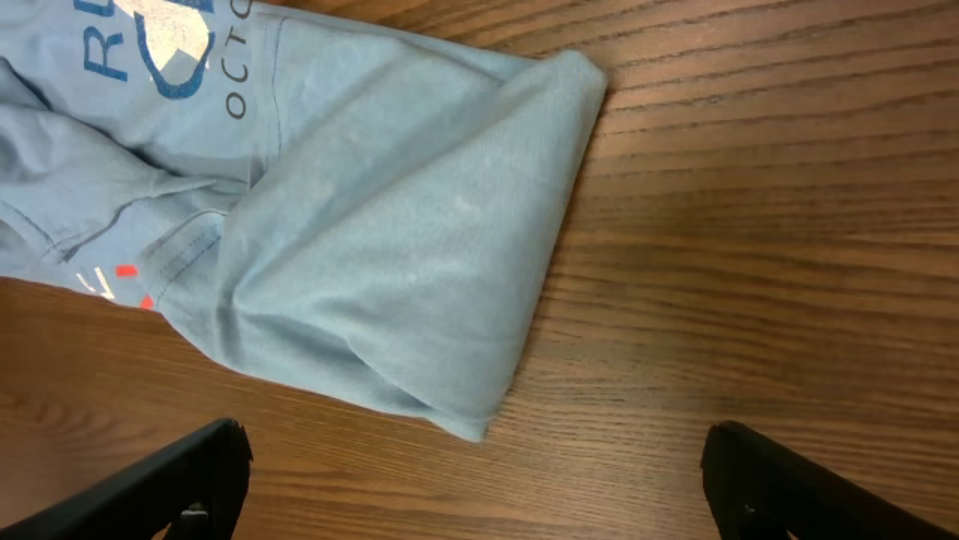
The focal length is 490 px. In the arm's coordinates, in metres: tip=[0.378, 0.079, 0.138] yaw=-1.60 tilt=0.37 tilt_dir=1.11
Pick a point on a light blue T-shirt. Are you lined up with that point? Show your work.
Light blue T-shirt: at (288, 177)
Where the gripper would land: (580, 262)
Error right in the image ≈ -0.145 m
Error up in the image ≈ 0.037 m
Image right, in the arm's axes = (cos(yaw), sin(yaw)) = (cos(-1.60), sin(-1.60)) = (-0.029, -1.000)
Image up, in the arm's axes = (-sin(yaw), cos(yaw)) = (1.000, -0.029)
Move = error right × image right + error up × image up = -0.145 × (-0.029, -1.000) + 0.037 × (1.000, -0.029) = (0.041, 0.144) m
New position = tip + move = (0.378, 0.079) + (0.041, 0.144) = (0.419, 0.223) m
Distance to move = √(0.041² + 0.144²) = 0.150 m
Lined up (within 0.02 m)? 0.150 ≥ 0.02, so no
